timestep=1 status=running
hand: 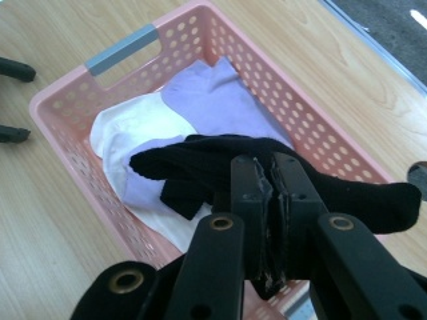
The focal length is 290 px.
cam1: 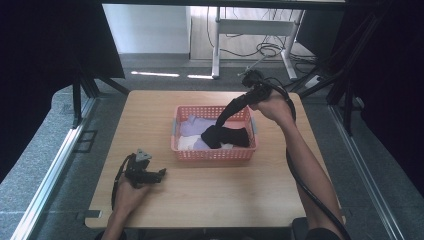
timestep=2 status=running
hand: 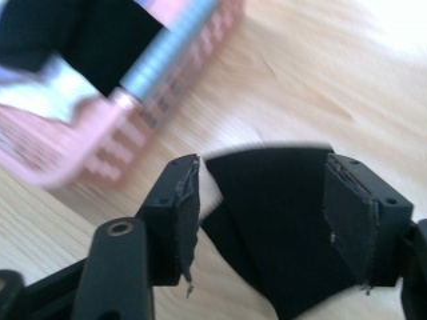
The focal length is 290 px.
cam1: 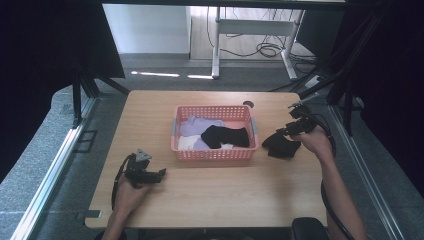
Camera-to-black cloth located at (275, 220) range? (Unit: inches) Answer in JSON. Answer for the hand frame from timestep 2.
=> {"estimate_in": 8.4}
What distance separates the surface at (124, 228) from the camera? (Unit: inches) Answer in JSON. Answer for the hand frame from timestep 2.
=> {"estimate_in": 2.8}
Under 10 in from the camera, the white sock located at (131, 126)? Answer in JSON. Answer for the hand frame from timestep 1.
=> {"estimate": false}
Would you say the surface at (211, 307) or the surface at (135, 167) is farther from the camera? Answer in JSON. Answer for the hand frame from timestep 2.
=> {"estimate": "surface at (135, 167)"}
